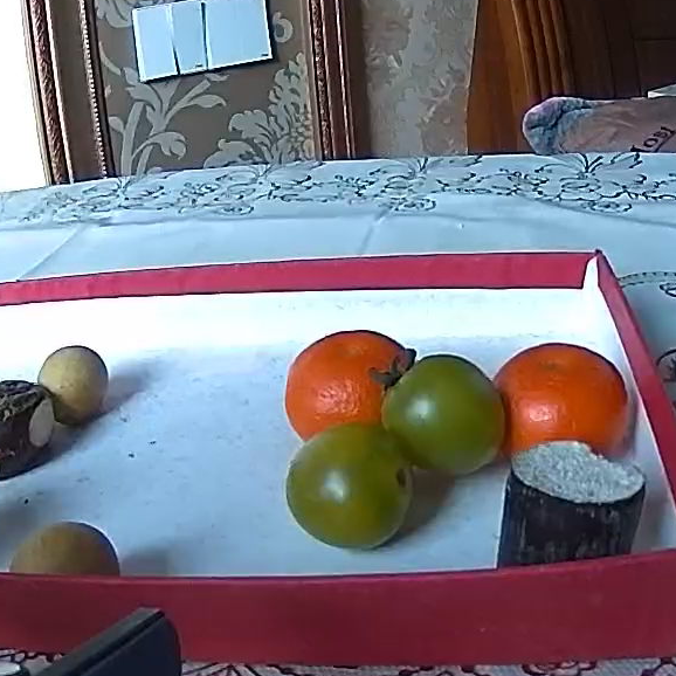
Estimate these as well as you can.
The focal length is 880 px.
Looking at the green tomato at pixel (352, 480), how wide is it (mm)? roughly 34 millimetres
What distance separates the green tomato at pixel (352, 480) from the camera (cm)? roughly 22.2 centimetres
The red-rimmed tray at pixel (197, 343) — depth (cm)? roughly 35.3 centimetres
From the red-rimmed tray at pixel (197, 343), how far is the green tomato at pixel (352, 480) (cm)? roughly 16.1 centimetres
